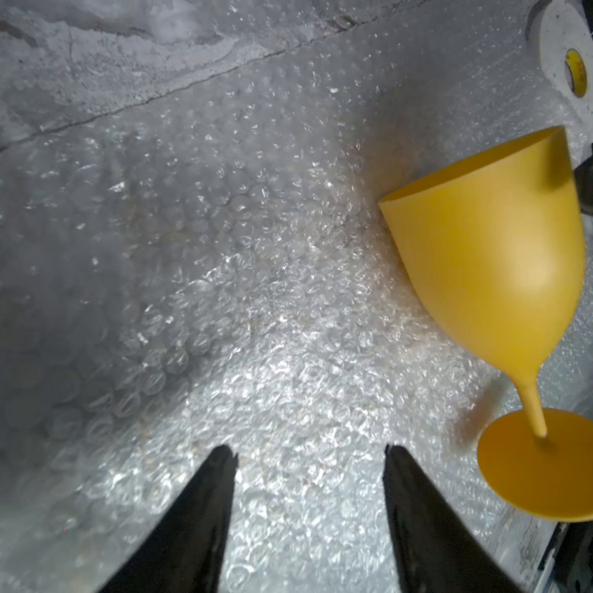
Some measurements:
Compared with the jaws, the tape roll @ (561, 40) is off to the right.
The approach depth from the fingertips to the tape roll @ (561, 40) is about 28.8 centimetres.
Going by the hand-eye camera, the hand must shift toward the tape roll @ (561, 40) up.
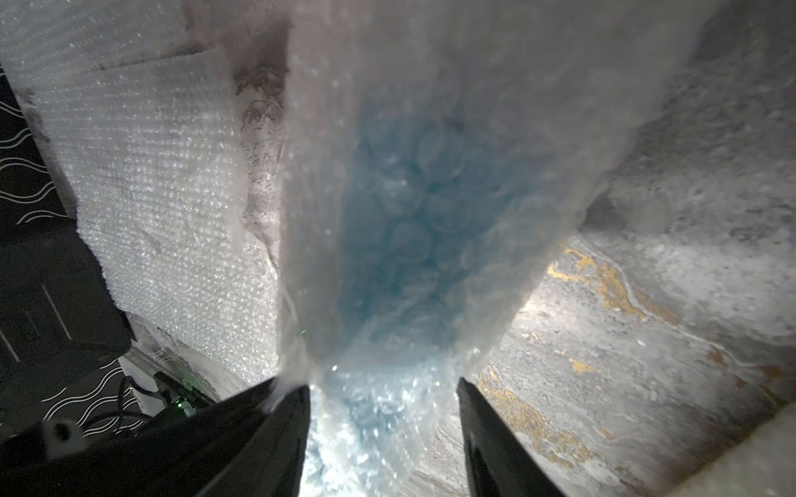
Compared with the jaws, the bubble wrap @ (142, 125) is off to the left.
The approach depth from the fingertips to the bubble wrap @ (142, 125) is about 19.9 centimetres.
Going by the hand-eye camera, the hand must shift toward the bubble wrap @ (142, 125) up.
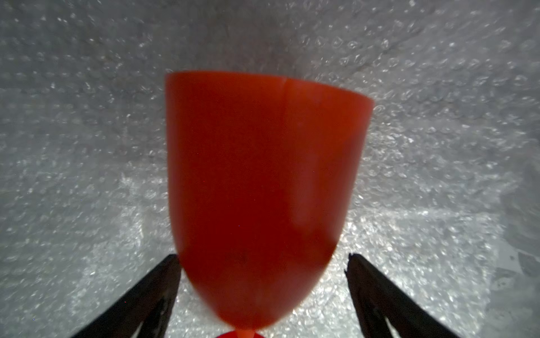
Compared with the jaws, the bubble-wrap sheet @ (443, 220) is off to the right.
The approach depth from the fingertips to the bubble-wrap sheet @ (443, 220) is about 4.1 centimetres.
